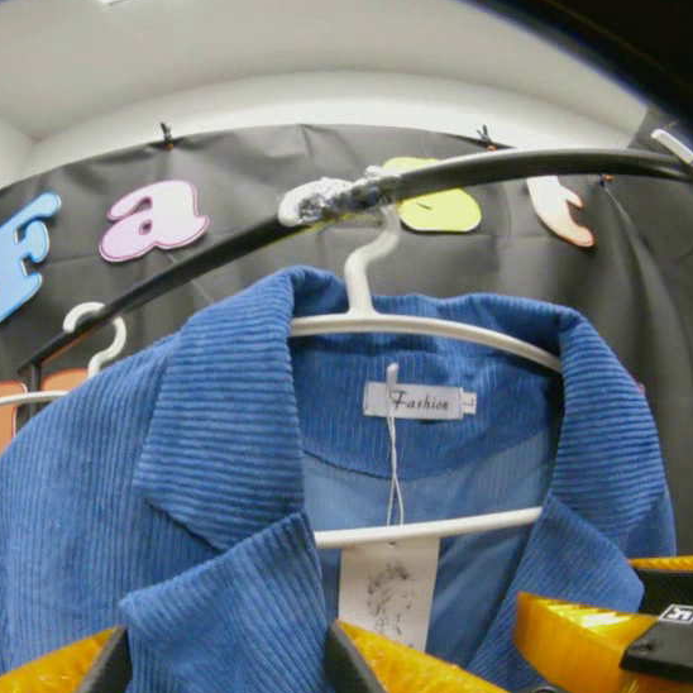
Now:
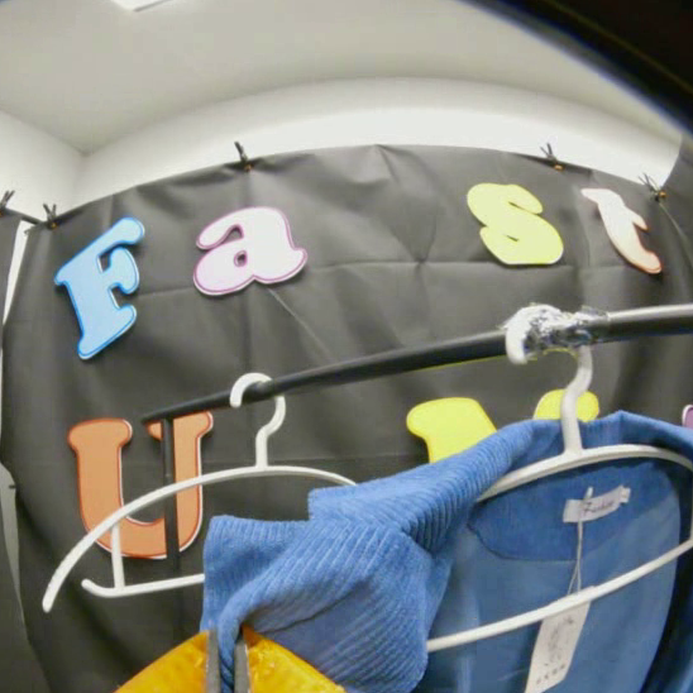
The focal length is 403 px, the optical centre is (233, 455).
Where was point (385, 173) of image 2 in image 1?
[301, 149]
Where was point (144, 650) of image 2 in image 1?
hidden
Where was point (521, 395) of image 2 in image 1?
hidden
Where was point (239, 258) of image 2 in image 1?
[144, 227]
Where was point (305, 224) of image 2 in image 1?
[214, 195]
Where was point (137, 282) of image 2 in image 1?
[46, 251]
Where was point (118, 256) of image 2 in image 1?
[33, 228]
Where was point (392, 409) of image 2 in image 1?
hidden
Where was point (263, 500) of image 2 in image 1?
hidden
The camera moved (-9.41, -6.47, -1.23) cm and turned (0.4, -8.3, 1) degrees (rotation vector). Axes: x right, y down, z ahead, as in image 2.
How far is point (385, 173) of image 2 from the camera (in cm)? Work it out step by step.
Same point in image 1: (301, 149)
Lens distortion: too large to triangulate
Estimated depth ≈ 58.8 cm
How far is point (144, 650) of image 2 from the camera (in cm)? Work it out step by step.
Same point in image 1: hidden, so can't triangulate
Estimated depth ≈ 70.3 cm
